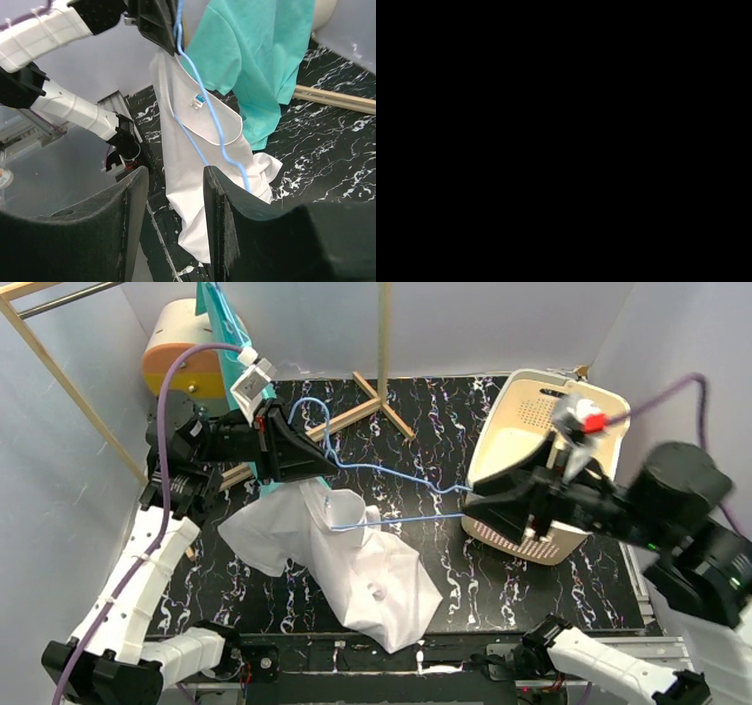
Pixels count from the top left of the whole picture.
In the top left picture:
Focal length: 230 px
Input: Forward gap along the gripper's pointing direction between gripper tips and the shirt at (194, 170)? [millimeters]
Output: I'd say 182 mm.
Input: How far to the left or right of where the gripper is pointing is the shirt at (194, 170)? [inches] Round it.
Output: Estimate: 1 in to the right.
